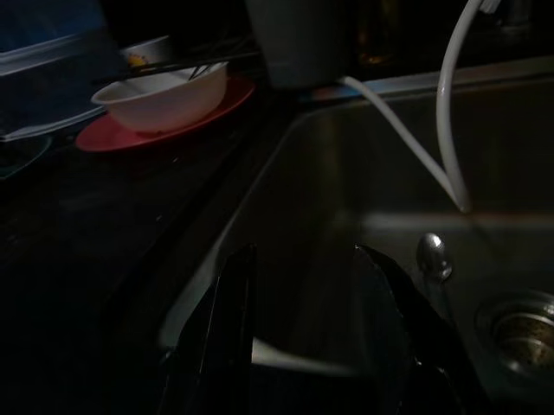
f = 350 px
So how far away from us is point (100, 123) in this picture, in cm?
The camera is 45.5 cm from point (100, 123).

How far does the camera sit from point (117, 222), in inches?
Roughly 9.9 in from the viewpoint.

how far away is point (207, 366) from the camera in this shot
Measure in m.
Around 0.064 m.

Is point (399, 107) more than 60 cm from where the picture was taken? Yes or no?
No.

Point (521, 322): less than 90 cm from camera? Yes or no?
Yes.

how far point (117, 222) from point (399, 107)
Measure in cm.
It comes to 35.1 cm.

